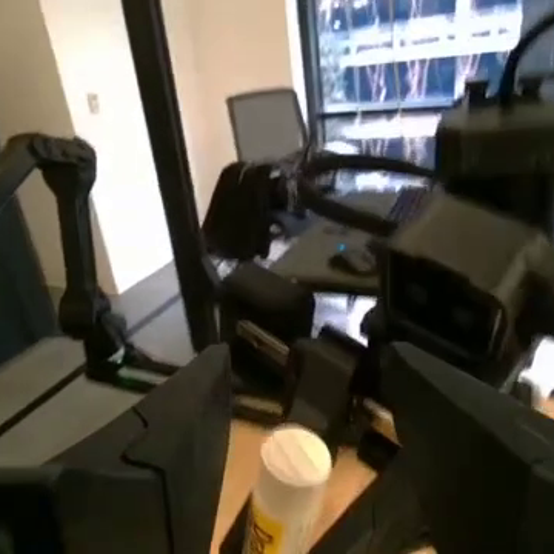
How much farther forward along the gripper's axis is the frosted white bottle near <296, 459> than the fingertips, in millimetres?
Approx. 11 mm.
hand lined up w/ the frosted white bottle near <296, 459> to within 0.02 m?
No.
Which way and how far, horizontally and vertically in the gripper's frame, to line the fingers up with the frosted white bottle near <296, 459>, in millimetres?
4 mm to the left, 36 mm down.
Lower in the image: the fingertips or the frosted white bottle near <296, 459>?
The frosted white bottle near <296, 459>.
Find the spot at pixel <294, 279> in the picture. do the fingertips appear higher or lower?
Lower.
